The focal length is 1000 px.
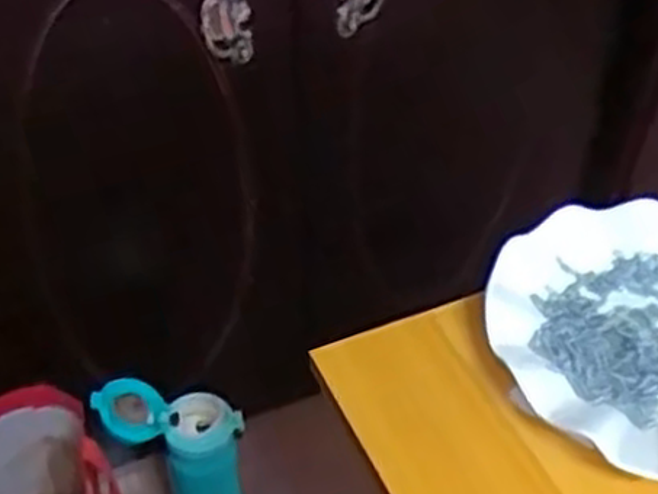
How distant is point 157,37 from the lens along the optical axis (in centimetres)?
72.4

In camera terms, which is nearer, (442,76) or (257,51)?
(257,51)

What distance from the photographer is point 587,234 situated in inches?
23.57

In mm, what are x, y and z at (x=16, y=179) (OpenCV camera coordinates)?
(-251, -54, 792)

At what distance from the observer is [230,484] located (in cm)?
85.7

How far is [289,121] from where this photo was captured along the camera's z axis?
2.722ft

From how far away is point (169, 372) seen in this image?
0.98 metres

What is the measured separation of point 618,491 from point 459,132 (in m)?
0.47

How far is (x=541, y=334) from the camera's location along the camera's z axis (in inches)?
21.61

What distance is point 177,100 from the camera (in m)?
0.78

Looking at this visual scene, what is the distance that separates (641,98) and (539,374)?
511 millimetres

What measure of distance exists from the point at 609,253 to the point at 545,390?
0.386ft

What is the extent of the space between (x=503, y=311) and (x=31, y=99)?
39.3 cm

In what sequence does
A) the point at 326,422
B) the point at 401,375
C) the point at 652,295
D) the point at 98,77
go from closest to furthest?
the point at 401,375 < the point at 652,295 < the point at 98,77 < the point at 326,422

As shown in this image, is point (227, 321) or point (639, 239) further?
point (227, 321)

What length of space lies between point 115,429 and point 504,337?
16.65 inches

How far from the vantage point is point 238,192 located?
0.87m

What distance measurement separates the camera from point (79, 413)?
2.798 feet

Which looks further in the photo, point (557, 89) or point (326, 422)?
point (326, 422)

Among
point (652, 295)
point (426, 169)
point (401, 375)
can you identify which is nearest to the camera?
point (401, 375)

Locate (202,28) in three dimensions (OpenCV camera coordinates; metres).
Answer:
(-0.094, -0.163, 0.732)

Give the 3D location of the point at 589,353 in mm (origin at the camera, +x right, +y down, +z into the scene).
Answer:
(138, 56, 541)

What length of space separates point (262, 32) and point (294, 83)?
59 mm
